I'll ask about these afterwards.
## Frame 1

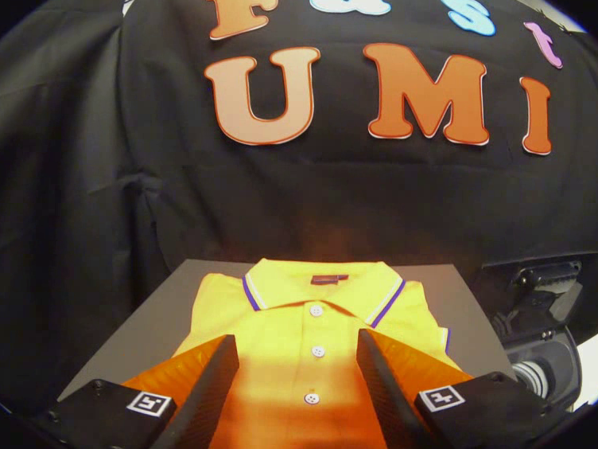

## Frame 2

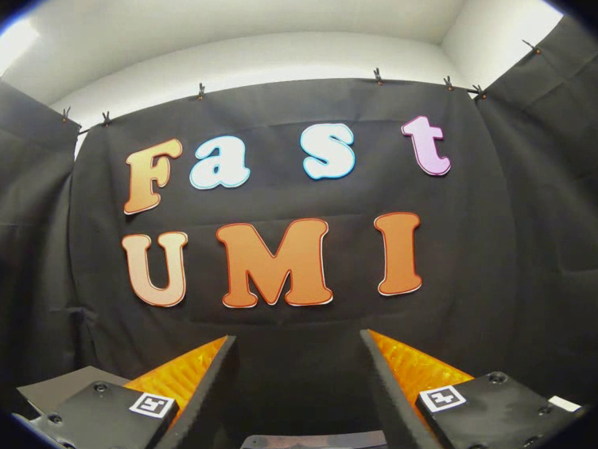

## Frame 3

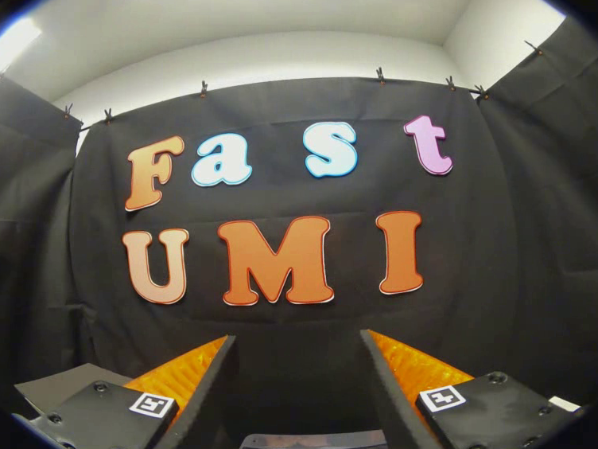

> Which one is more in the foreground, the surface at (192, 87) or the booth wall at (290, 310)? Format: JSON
{"value": "booth wall at (290, 310)"}
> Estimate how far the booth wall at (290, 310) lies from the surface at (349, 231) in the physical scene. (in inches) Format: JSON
{"value_in": 14.2}
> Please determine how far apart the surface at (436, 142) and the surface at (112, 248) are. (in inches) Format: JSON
{"value_in": 58.3}
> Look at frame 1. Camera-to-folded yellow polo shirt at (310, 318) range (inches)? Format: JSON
{"value_in": 7.0}
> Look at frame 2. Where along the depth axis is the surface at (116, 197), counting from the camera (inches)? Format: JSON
{"value_in": 37.6}
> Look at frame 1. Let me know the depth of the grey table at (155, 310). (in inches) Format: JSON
{"value_in": 10.0}
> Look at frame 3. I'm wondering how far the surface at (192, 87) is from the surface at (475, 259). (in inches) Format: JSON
{"value_in": 67.0}
